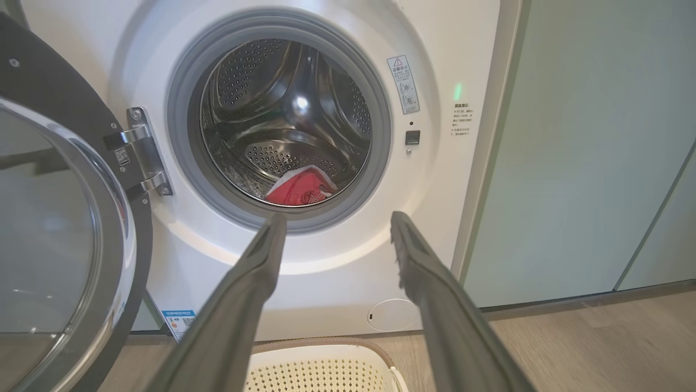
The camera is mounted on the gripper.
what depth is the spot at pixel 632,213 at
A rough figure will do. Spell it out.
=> fifty-two centimetres
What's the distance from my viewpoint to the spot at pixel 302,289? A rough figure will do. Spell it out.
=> fifty-four centimetres
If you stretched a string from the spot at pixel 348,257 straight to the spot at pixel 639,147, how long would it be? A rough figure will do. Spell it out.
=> fifty-six centimetres
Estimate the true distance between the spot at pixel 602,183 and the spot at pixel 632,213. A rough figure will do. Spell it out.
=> thirteen centimetres
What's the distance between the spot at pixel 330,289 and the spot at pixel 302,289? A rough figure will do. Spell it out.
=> six centimetres
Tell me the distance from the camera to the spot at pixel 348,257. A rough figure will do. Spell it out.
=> fifty-two centimetres
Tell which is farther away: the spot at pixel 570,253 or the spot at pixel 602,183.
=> the spot at pixel 570,253
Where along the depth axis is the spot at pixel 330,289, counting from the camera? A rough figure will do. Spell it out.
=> fifty-five centimetres
